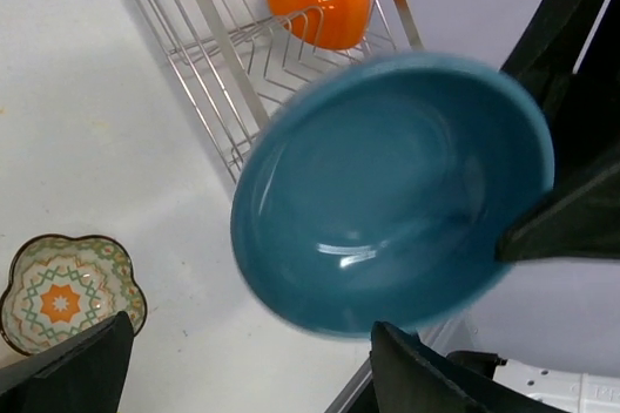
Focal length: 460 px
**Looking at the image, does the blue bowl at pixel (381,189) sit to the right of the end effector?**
yep

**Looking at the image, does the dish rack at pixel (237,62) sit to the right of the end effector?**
nope

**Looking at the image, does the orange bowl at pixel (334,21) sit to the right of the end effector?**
yep

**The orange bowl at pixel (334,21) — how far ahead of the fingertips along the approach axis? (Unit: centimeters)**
41.0 centimeters

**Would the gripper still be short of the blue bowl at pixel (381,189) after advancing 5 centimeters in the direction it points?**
yep

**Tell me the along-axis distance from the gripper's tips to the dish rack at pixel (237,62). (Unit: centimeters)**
25.9 centimeters

